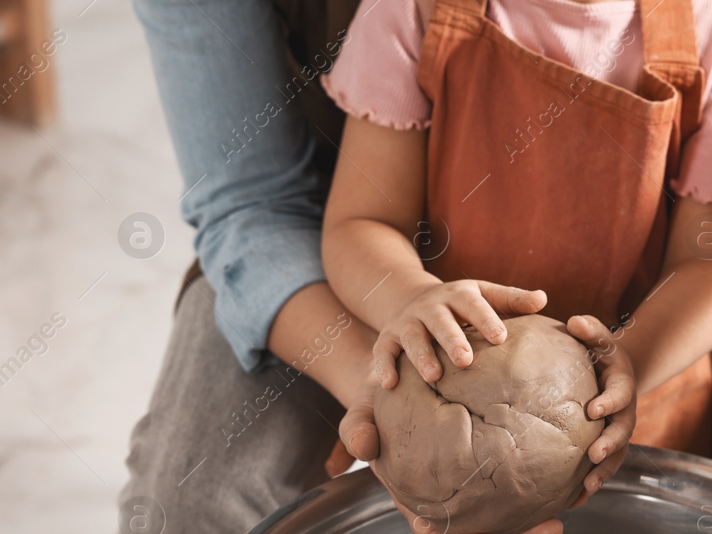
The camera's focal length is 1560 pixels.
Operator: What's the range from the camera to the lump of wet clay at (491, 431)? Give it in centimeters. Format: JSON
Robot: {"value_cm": 98.1}
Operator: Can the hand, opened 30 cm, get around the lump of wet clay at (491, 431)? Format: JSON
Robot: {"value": true}
